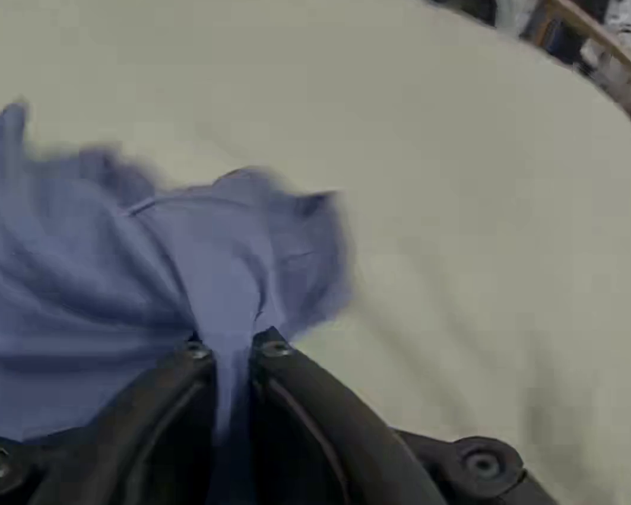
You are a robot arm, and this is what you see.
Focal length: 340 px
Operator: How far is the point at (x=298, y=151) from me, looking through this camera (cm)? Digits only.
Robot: 26.5
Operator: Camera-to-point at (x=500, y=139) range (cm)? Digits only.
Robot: 39.0
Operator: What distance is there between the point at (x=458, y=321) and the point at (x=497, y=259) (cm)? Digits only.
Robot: 8.2
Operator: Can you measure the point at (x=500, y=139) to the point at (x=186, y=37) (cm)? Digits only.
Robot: 40.9
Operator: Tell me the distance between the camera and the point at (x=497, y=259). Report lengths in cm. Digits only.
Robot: 28.2
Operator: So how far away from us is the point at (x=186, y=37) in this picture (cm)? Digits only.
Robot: 30.4
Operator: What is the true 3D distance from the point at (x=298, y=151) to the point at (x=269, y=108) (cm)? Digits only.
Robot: 5.6
